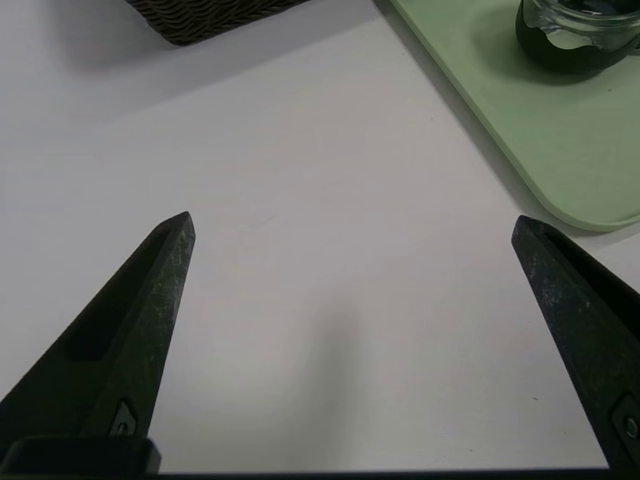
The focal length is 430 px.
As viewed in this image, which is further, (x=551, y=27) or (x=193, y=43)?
(x=193, y=43)

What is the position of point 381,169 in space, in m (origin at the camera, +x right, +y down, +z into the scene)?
(0.038, -0.044, 0.268)

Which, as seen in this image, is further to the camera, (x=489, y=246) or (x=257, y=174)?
(x=257, y=174)

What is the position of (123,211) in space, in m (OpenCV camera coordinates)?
(-0.128, -0.018, 0.279)

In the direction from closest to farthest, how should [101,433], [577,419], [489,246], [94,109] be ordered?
[101,433] < [577,419] < [489,246] < [94,109]

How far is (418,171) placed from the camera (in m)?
0.264

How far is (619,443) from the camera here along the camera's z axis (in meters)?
0.080

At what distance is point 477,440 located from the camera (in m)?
0.196

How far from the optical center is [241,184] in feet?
0.906

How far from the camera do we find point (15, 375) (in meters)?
0.240

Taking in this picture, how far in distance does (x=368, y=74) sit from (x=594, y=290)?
247 millimetres

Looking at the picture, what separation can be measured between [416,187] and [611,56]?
140 millimetres

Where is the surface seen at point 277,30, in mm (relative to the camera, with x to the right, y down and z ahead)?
(-34, -164, 337)

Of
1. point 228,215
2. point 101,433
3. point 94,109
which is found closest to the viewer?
point 101,433

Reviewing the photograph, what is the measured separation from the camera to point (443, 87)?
290mm

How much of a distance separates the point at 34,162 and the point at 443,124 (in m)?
0.288

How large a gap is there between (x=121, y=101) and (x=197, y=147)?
0.276ft

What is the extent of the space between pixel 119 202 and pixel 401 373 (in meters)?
0.207

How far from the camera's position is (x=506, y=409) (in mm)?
200

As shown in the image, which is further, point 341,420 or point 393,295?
point 393,295

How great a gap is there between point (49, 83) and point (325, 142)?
239mm

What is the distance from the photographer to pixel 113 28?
0.365 m

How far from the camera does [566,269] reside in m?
0.098
